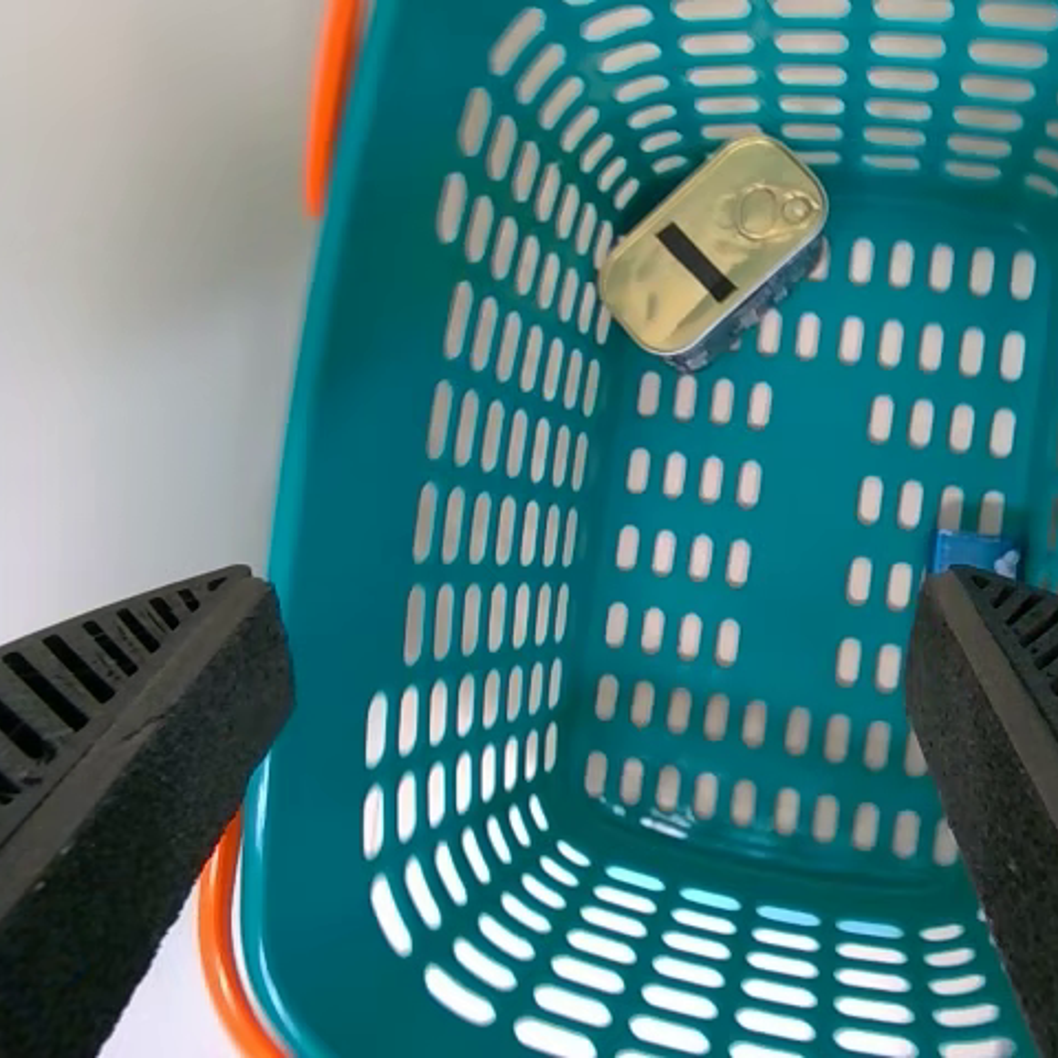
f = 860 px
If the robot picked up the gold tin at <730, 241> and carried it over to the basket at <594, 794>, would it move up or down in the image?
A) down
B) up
A
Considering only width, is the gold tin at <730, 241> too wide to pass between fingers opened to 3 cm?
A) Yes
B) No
A
